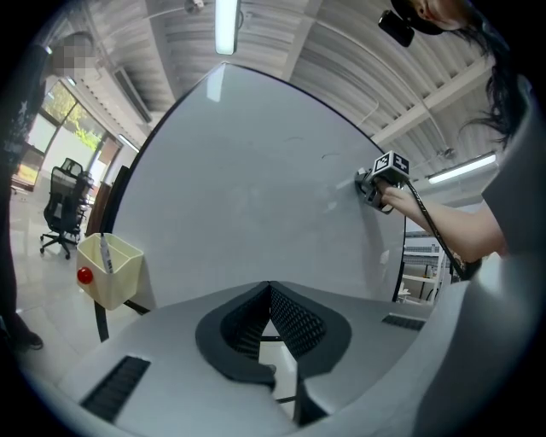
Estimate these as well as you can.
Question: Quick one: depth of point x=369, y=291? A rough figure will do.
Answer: About 0.42 metres.

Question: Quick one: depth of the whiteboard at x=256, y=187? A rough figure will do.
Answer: About 0.31 metres.

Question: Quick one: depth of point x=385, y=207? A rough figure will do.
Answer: About 0.31 metres.

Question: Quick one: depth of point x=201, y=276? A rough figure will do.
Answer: About 0.25 metres.

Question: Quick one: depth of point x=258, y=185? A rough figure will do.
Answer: About 0.31 metres.

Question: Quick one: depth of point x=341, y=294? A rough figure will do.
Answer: About 0.37 metres.

